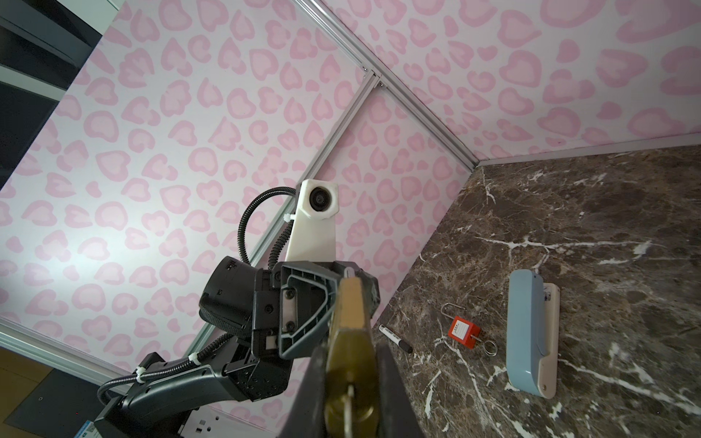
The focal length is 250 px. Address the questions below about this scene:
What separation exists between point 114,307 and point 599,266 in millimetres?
1016

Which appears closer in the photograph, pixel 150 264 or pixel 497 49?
pixel 497 49

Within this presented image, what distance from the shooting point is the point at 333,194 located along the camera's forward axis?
0.748ft

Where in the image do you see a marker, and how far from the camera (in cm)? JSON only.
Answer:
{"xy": [395, 338], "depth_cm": 59.4}

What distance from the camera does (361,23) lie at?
601 millimetres

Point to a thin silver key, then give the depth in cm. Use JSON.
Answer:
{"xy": [347, 398], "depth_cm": 6.9}

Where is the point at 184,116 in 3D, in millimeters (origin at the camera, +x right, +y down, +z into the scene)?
(-415, -244, 619)

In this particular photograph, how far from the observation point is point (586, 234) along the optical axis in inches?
15.04

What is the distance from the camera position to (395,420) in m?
0.06

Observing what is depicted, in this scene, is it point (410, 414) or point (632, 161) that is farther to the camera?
point (632, 161)

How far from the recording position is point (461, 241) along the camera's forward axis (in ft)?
2.00

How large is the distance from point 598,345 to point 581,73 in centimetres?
37.6

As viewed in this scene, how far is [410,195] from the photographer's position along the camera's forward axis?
2.540ft

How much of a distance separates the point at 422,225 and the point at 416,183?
0.13m

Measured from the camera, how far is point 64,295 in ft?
1.99

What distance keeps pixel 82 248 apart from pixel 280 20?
73.0 centimetres

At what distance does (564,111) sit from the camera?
0.46m

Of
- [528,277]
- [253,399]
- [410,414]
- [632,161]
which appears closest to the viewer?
[410,414]

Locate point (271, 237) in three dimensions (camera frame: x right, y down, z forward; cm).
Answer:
(-21.1, 4.4, 67.0)
